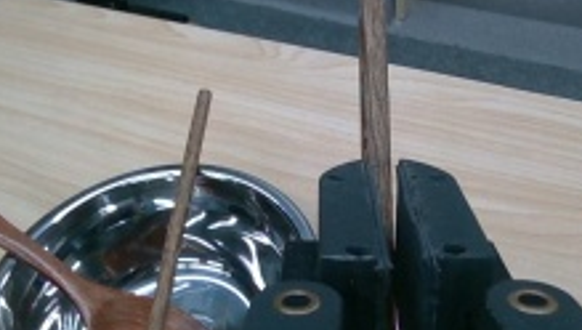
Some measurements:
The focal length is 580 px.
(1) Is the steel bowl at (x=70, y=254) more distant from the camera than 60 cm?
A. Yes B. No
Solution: B.
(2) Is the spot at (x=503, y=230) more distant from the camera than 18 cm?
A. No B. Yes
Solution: B.
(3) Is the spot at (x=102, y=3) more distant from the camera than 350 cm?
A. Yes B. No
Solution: B.
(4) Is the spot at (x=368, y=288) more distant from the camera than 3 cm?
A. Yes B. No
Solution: A.
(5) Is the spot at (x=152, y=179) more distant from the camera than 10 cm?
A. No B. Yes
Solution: B.
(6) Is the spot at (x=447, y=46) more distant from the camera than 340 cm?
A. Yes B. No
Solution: B.
